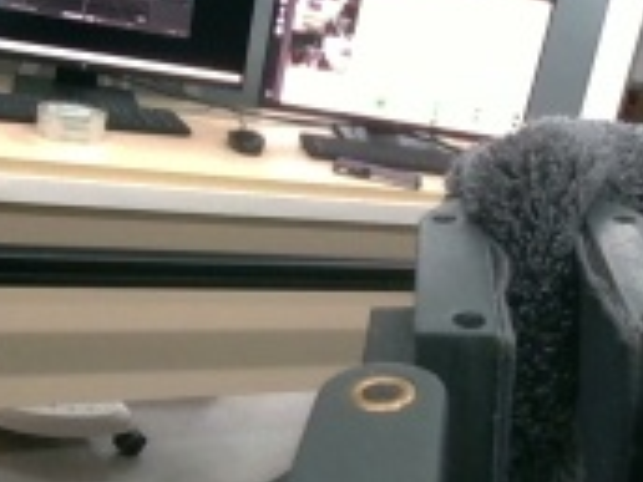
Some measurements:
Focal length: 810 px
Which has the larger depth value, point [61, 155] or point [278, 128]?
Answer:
Point [278, 128]
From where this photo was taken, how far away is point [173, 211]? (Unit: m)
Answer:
1.3 m
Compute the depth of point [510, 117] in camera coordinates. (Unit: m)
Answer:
1.8 m
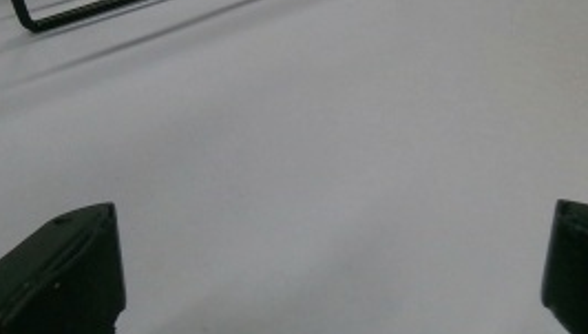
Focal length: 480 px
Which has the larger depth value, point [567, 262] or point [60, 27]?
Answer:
Point [60, 27]
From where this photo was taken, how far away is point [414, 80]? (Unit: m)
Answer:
0.2 m
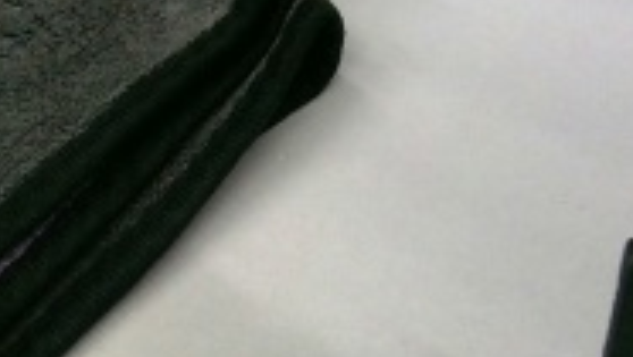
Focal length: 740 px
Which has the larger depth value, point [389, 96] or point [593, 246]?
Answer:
Point [389, 96]
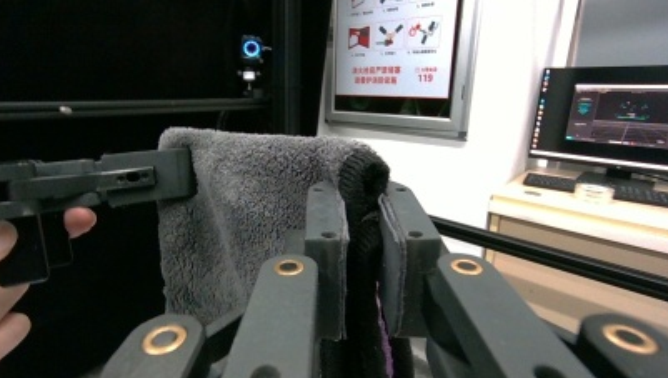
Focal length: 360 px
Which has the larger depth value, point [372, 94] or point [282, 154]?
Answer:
Point [372, 94]
